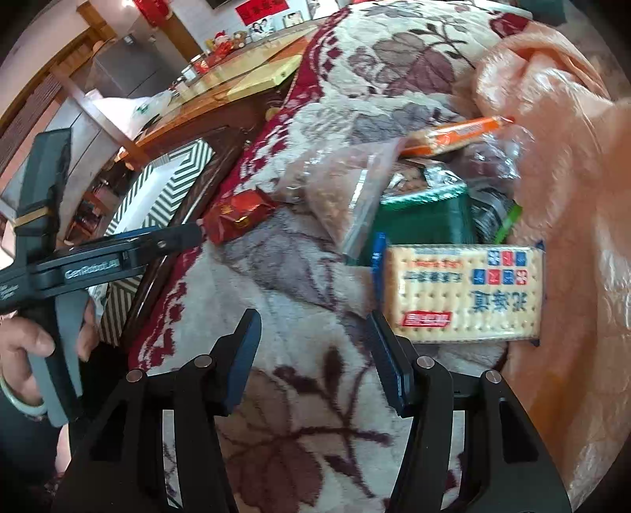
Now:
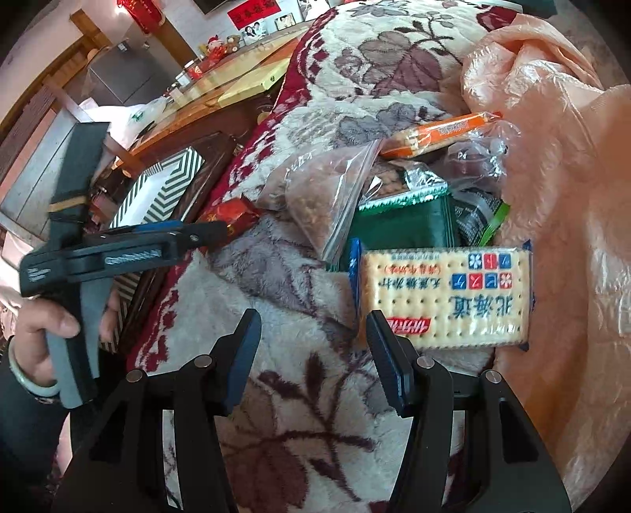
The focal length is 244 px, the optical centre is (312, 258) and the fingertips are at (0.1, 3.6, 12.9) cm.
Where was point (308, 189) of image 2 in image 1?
[329, 183]
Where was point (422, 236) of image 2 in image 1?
[441, 232]
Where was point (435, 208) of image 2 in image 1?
[453, 206]
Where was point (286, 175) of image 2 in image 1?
[305, 168]
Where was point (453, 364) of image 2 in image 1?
[469, 359]
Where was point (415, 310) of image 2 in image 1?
[438, 304]
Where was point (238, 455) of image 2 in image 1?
[248, 452]
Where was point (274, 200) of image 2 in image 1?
[292, 193]
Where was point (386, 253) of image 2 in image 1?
[411, 247]
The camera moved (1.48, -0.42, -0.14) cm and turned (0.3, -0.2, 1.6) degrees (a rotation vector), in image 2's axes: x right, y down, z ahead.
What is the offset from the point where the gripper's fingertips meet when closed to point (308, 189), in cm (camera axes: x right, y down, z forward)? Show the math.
Match in image 1: (329, 183)
Lens distortion: small
Without the rotation = (329, 183) rotated by (-0.3, 0.2, -1.6) degrees = (328, 184)
Parallax in x = 328 - 308 = 20 px
Pixels from centre = 328 - 312 = 16 px
Depth = (focal length * move right - pixels from centre * move ahead) / parallax = (244 * 1.48 - 16 * (-0.14)) / 20 = (361.12 - (-2.24)) / 20 = 363.36 / 20 = 18.2 cm
Right of the camera = (x - centre x) * depth / focal length = (308 - 312) * 18.2 / 244 = -0.3 cm
Down from the camera = (y - centre y) * depth / focal length = (189 - 258) * 18.2 / 244 = -5.1 cm
From the fingertips = (right, down, depth) - fingertips = (-0.3, -5.1, 18.2) - (0.1, 3.6, 12.9) = (-0.4, -8.7, 5.3) cm
Between the fingers? no
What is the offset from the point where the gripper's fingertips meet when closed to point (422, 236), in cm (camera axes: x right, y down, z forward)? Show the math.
Match in image 1: (441, 232)
Lens distortion: too large to triangulate
Estimated depth: about 14.6 cm
Right of the camera: about 7.1 cm
Down from the camera: about -1.4 cm
From the fingertips = (right, down, depth) - fingertips = (7.1, -1.4, 14.6) - (0.1, 3.6, 12.9) = (7.0, -5.0, 1.7) cm
Between the fingers? no
